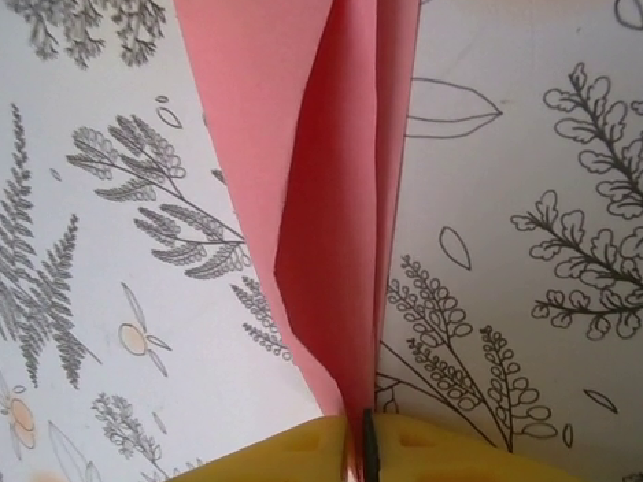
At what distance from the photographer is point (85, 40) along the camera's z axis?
10.6 cm

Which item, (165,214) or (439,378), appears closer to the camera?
(439,378)

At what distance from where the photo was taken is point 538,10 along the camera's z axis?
6.4cm

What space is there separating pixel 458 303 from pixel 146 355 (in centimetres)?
7.7

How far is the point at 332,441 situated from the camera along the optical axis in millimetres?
78

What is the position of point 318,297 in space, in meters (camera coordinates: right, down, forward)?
(0.000, 0.009, 0.090)

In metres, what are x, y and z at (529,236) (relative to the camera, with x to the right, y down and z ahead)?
(0.029, -0.001, 0.072)

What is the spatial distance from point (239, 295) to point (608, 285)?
64 mm

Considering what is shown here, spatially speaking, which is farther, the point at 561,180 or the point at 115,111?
the point at 115,111

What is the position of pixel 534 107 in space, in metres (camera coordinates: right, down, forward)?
(0.027, -0.017, 0.067)

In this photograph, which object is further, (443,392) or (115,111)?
(115,111)

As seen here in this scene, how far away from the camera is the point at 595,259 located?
6.8 cm

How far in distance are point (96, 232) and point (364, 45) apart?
0.251 feet

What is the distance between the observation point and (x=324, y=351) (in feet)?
0.303

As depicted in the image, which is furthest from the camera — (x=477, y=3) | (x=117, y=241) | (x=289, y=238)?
(x=117, y=241)

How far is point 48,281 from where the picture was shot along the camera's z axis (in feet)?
0.449

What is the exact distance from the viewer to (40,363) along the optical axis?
5.93 inches

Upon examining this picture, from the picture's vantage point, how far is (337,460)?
2.83 inches

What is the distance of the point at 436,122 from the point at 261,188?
1.29 inches

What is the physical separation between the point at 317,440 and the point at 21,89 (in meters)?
0.100

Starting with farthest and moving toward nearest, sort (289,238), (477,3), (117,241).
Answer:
(117,241) → (289,238) → (477,3)

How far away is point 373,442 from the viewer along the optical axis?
0.079m

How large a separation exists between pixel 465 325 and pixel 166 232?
0.203 feet
